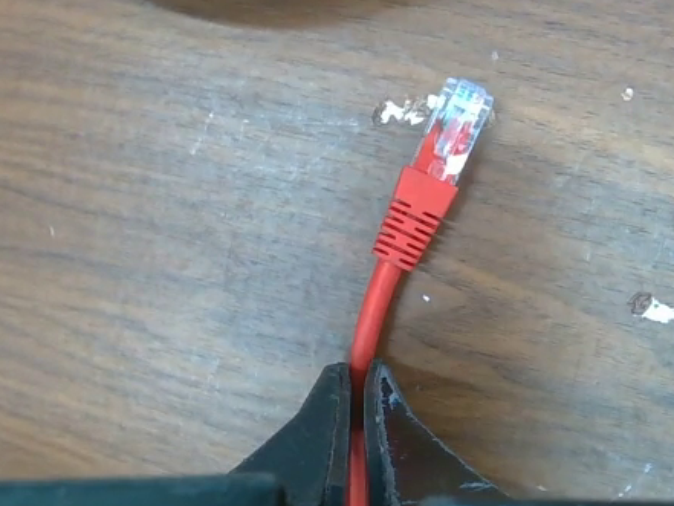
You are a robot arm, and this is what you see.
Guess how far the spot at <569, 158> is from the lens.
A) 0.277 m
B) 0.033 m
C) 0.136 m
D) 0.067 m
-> C
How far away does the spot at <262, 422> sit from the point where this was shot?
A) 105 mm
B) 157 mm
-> B
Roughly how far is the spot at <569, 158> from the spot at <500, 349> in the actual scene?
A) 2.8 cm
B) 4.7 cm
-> B
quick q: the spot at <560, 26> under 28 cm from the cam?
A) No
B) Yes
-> B
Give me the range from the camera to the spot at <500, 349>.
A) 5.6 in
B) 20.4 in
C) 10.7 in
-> A
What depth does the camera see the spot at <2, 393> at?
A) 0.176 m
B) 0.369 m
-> A
